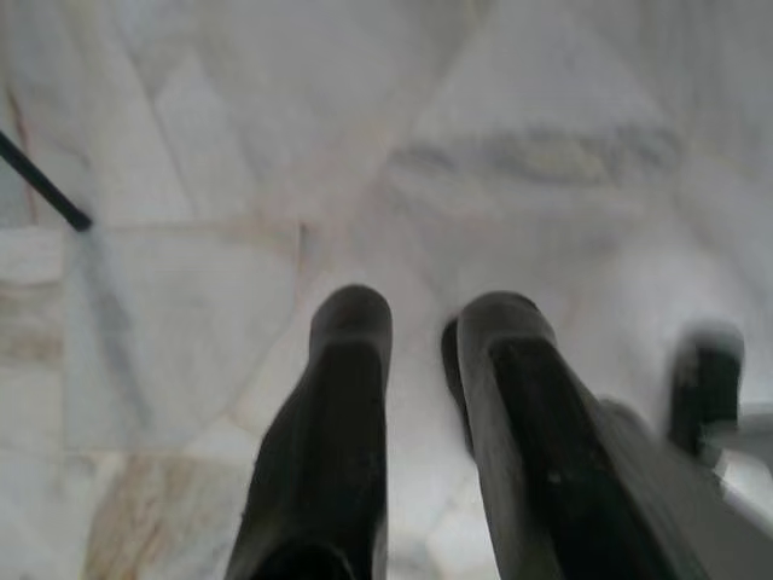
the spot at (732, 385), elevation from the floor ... 5.1 centimeters
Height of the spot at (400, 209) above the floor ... 0.0 centimeters
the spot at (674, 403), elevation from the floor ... 1.5 centimeters
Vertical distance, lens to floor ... 63.5 centimeters
